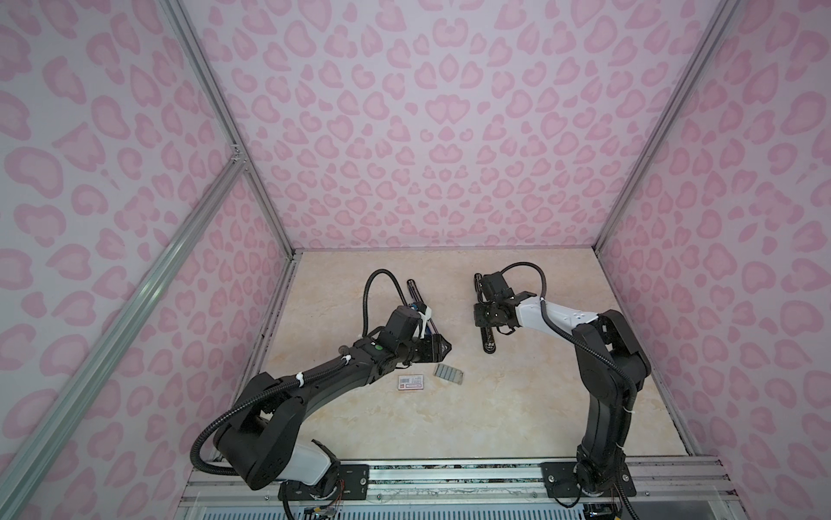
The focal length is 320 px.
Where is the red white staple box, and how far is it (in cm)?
(405, 382), 88.8 cm
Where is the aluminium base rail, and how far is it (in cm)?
(379, 489), 74.4 cm
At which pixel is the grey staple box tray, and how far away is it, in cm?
(449, 373), 91.8 cm
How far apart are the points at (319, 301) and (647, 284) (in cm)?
105.9
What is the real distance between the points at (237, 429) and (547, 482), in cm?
67.1
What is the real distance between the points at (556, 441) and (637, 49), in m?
0.979
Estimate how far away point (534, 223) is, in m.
1.189
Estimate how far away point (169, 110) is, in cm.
70.9
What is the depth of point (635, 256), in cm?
107.9
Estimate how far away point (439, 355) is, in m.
0.763
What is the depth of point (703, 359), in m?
0.830
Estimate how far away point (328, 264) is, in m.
1.186
